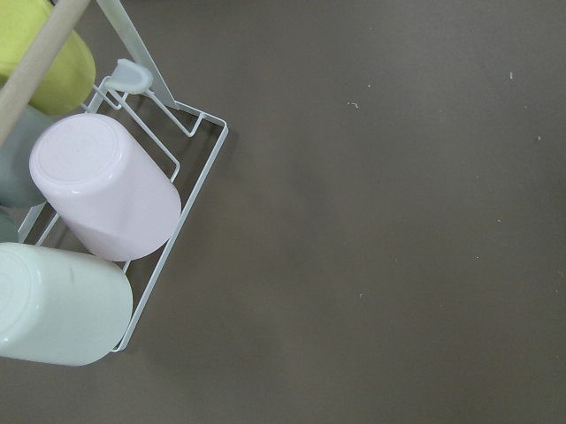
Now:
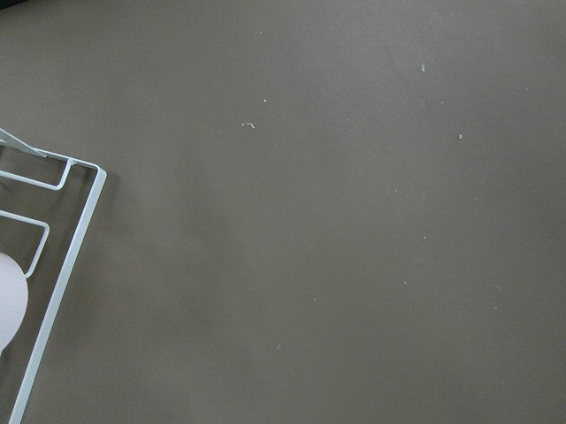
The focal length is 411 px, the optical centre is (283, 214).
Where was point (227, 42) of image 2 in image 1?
[341, 33]
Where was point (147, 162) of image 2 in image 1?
[263, 125]
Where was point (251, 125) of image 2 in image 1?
[355, 105]
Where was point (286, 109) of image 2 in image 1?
[387, 95]
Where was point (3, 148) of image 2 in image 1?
[143, 98]
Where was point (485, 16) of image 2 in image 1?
out of view
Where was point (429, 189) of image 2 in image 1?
[507, 180]
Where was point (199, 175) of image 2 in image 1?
[306, 141]
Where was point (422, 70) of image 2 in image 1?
[510, 77]
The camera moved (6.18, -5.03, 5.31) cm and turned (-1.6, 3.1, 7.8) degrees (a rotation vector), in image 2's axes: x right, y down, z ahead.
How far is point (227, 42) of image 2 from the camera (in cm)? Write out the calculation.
Same point in image 1: (341, 33)
Lens distortion: small
With the camera's turn undone = (341, 33) rotated by (1.6, -3.1, -7.8) degrees = (293, 15)
Disparity in x = 293 - 227 = 66 px
Pixels from centre = 293 - 283 = 10 px
Depth = (focal length * move right - pixels from centre * move ahead) / disparity = (411 * 6.18 - 10 * 5.31) / 66 = (2539.98 - 53.1) / 66 = 2486.88 / 66 = 37.7 cm
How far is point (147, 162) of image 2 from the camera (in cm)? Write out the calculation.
Same point in image 1: (263, 125)
Lens distortion: small
With the camera's turn undone = (263, 125) rotated by (1.6, -3.1, -7.8) degrees = (228, 118)
Disparity in x = 228 - 147 = 81 px
Pixels from centre = 228 - 283 = -55 px
Depth = (focal length * move right - pixels from centre * move ahead) / disparity = (411 * 6.18 - (-55) * 5.31) / 81 = (2539.98 - (-292.05)) / 81 = 2832.03 / 81 = 35.0 cm
